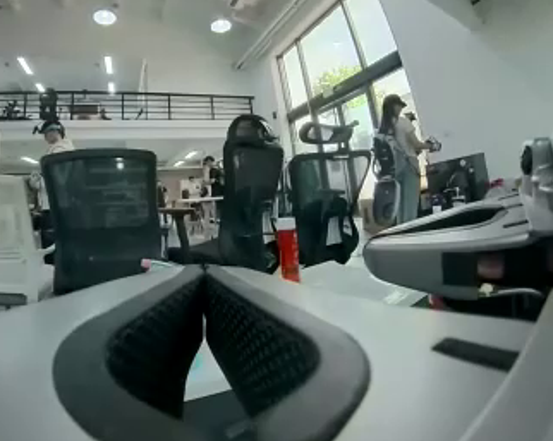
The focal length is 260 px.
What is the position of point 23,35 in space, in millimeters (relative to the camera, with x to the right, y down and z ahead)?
(-5325, -3697, 2783)

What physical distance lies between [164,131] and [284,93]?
2.982 m

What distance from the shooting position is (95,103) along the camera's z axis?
4218 millimetres

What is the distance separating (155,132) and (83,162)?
460.9cm

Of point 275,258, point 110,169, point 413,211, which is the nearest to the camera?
point 110,169

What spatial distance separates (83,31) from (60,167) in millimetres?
5766

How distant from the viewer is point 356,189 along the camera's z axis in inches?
59.64

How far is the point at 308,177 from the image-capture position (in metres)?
1.358

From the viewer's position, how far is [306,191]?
1.399 metres

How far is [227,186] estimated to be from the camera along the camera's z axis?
113.7cm

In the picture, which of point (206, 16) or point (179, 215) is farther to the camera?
point (206, 16)

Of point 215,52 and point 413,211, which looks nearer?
point 413,211

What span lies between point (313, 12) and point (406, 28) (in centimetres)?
198.3

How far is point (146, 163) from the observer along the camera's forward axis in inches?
34.22

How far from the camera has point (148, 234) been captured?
1009 millimetres

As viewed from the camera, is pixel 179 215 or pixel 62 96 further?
pixel 62 96

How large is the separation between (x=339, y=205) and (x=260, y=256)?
552 millimetres

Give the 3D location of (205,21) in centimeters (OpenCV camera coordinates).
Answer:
(-147.7, -471.9, 480.6)

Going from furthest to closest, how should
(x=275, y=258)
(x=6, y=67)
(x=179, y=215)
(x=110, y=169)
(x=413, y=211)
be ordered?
(x=6, y=67), (x=413, y=211), (x=275, y=258), (x=179, y=215), (x=110, y=169)

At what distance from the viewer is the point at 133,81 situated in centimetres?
465.3

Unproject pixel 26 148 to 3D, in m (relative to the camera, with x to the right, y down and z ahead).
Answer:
(-4.862, -1.096, 3.454)

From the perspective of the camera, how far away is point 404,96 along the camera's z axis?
12.333 feet

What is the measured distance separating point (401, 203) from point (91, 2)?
696.1 cm
